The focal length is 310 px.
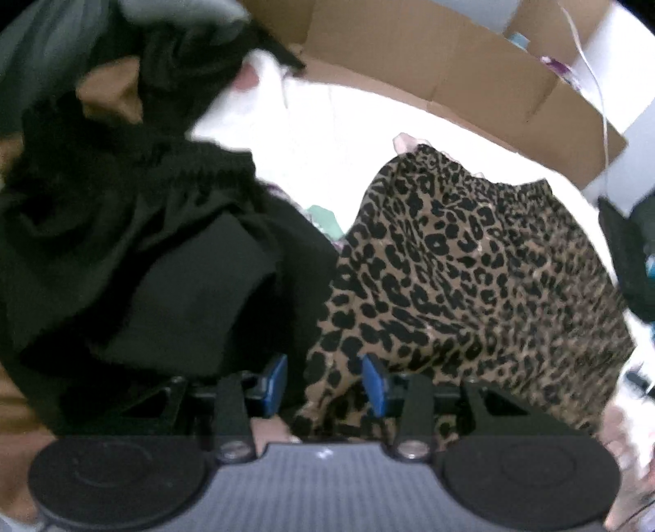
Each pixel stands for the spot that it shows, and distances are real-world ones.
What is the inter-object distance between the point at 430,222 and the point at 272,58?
0.317 meters

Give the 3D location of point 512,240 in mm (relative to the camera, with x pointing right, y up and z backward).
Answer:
(238, 62, -327)

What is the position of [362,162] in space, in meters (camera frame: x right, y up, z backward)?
(0.045, 0.147, -0.329)

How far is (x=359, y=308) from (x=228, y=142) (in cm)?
22.8

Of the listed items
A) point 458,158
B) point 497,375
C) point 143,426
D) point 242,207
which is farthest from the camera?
point 458,158

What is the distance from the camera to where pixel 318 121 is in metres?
0.340

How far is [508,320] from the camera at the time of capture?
286 mm

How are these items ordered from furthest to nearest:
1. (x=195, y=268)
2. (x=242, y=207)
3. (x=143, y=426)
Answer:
(x=242, y=207)
(x=195, y=268)
(x=143, y=426)

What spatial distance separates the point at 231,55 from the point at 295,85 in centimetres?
11.0

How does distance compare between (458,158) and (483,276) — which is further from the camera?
(458,158)

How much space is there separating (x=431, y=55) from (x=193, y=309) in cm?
58.7

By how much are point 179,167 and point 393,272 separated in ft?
0.625

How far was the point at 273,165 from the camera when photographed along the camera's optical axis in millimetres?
298

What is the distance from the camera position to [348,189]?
1.005 feet

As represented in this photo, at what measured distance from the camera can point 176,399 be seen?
78mm

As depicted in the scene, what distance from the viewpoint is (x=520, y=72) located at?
36.2cm

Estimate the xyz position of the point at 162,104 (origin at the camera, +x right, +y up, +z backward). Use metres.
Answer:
(-0.177, 0.203, -0.254)

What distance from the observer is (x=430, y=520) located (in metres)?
0.038

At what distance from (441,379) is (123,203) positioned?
0.884 feet

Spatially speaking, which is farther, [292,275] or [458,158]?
[458,158]

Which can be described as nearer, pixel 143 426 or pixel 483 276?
pixel 143 426

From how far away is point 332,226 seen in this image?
282 millimetres

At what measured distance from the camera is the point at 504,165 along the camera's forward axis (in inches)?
16.60
